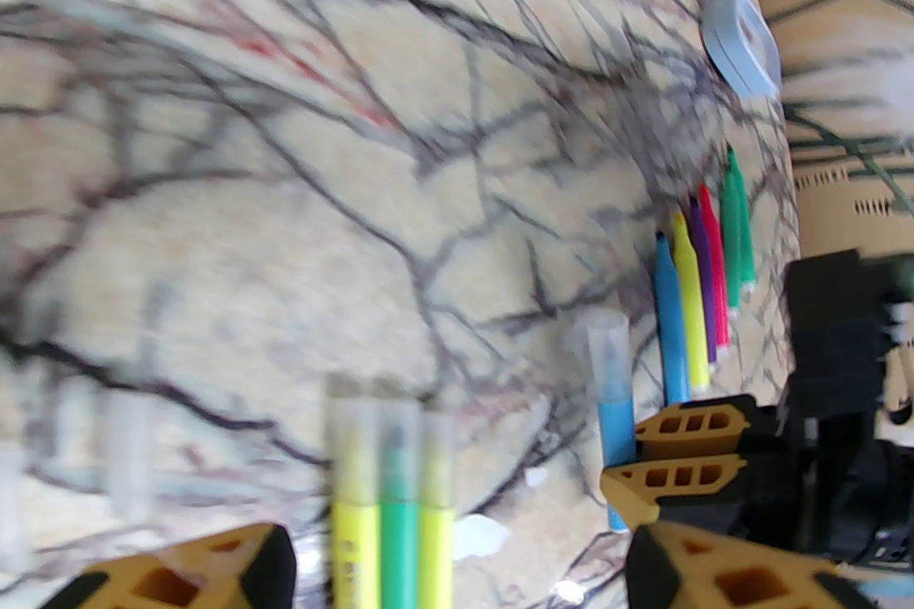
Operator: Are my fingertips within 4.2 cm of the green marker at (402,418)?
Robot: no
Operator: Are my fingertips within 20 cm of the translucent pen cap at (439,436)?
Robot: yes
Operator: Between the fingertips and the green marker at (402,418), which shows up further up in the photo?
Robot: the green marker at (402,418)
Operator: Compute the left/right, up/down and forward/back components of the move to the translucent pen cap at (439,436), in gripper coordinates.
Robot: right 0.1 cm; down 5.3 cm; forward 8.4 cm
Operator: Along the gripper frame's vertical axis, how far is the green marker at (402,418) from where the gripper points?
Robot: down 4.2 cm
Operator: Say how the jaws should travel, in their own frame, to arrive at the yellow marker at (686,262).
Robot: right 15.7 cm; down 5.8 cm; forward 23.1 cm
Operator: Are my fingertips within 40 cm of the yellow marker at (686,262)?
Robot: yes
